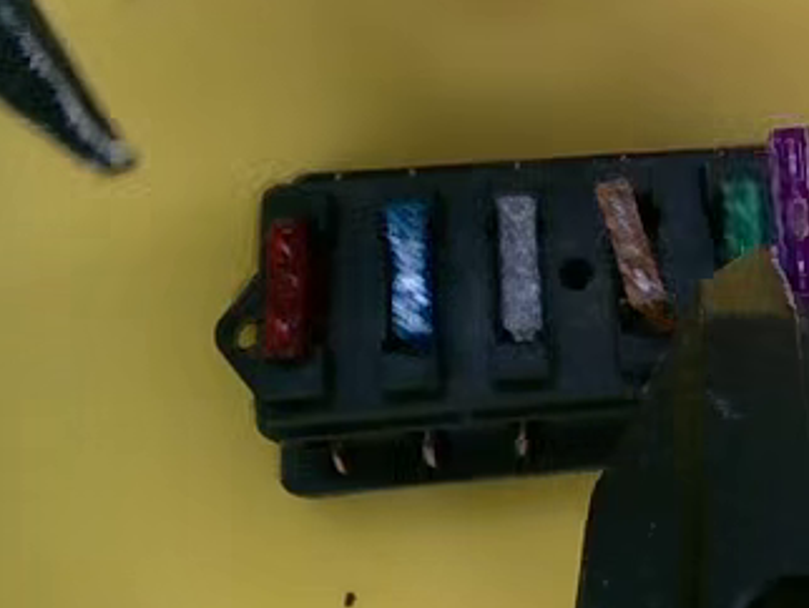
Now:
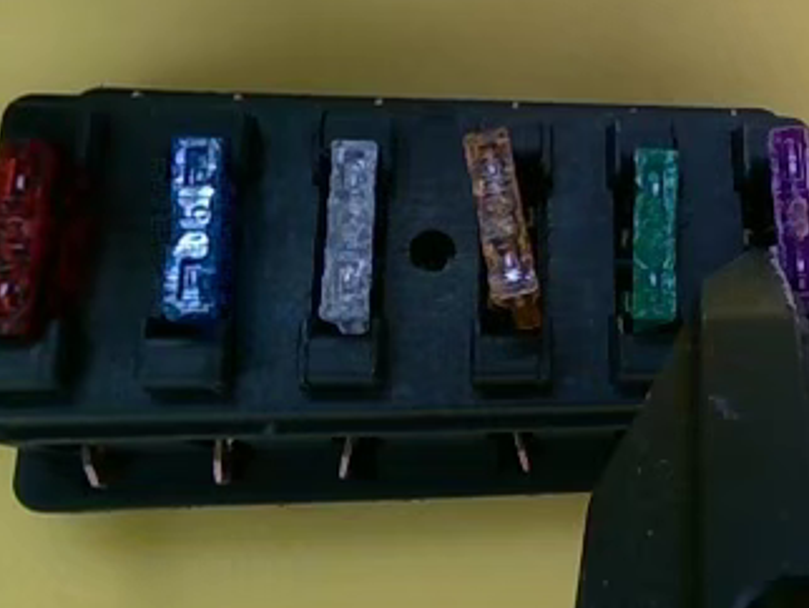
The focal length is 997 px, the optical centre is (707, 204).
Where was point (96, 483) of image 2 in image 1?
[342, 470]
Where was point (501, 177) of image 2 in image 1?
[626, 213]
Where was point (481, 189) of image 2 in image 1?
[612, 224]
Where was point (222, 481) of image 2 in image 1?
[433, 463]
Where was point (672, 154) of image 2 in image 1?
[751, 183]
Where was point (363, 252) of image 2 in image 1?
[533, 279]
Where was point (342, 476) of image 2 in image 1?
[522, 454]
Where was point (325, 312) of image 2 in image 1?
[509, 325]
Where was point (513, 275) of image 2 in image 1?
[645, 285]
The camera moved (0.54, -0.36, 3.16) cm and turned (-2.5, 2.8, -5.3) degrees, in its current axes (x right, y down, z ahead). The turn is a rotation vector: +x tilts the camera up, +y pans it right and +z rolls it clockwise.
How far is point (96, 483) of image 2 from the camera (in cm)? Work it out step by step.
Same point in image 1: (342, 470)
Lens distortion: small
With the camera's turn undone = (342, 470) rotated by (2.5, -2.8, 5.3) degrees = (268, 391)
Parallax in x = 268 - 96 = 172 px
Pixels from centre = 268 - 707 = -439 px
Depth = (focal length * move right - pixels from centre * move ahead) / parallax = (997 * 0.54 - (-439) * 3.16) / 172 = (538.38 - (-1387.24)) / 172 = 1925.62 / 172 = 11.2 cm
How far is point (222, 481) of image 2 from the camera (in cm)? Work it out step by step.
Same point in image 1: (433, 463)
Lens distortion: small
With the camera's turn undone = (433, 463) rotated by (2.5, -2.8, 5.3) degrees = (362, 392)
Parallax in x = 362 - 222 = 140 px
Pixels from centre = 362 - 707 = -345 px
Depth = (focal length * move right - pixels from centre * move ahead) / parallax = (997 * 0.54 - (-345) * 3.16) / 140 = (538.38 - (-1090.2)) / 140 = 1628.58 / 140 = 11.6 cm
